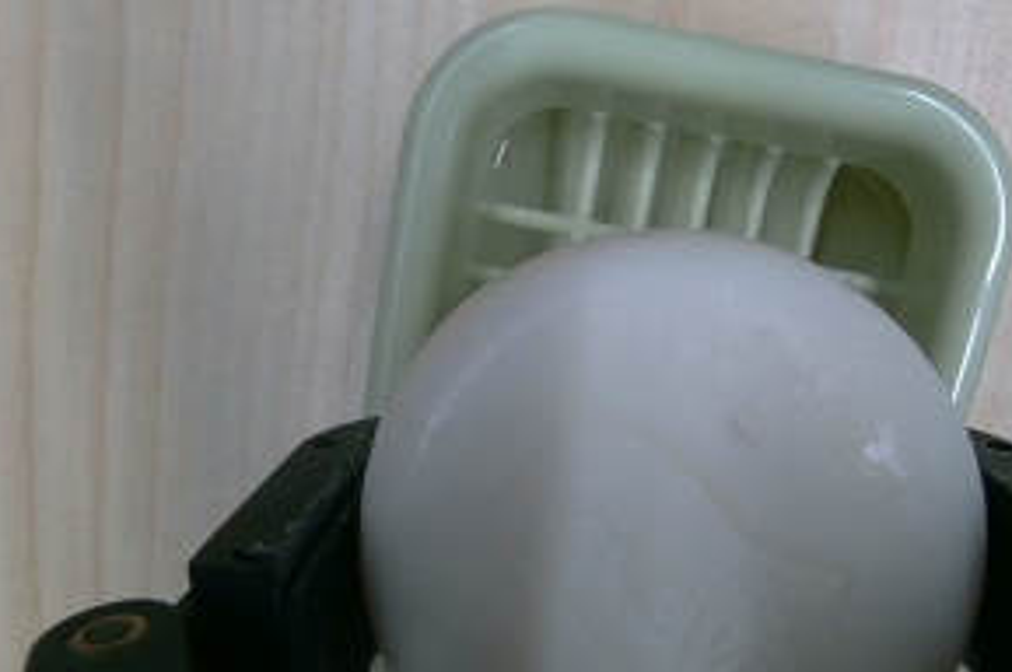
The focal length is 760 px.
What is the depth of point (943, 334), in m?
0.104
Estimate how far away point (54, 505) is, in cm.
15.1
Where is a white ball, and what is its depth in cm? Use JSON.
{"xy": [674, 516], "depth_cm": 6.8}
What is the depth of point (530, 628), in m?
0.072
